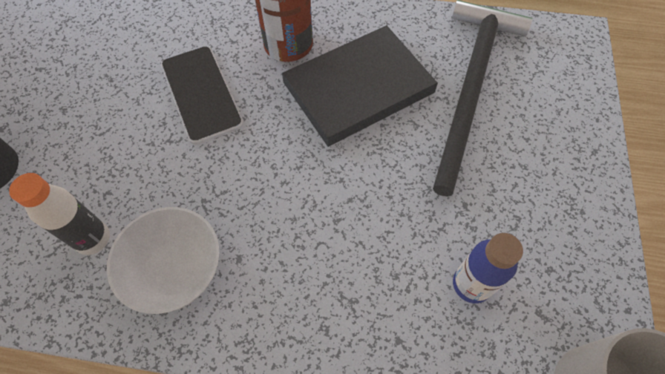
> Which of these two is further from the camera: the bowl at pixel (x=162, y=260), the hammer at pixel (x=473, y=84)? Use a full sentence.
As for the bowl at pixel (x=162, y=260) and the hammer at pixel (x=473, y=84), the farther away is the hammer.
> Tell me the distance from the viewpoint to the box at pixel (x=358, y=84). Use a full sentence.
The range from the camera to the box at pixel (x=358, y=84) is 0.628 metres.
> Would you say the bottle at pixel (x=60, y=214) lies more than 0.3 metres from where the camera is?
yes
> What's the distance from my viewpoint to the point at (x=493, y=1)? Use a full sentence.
The range from the camera to the point at (x=493, y=1) is 1.759 metres.
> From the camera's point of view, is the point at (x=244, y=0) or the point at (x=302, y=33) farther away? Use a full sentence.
In terms of distance to the camera, between the point at (x=302, y=33) and the point at (x=244, y=0) the larger belongs to the point at (x=244, y=0).
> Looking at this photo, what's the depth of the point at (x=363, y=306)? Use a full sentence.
From where the picture was taken, the point at (x=363, y=306) is about 0.517 metres away.
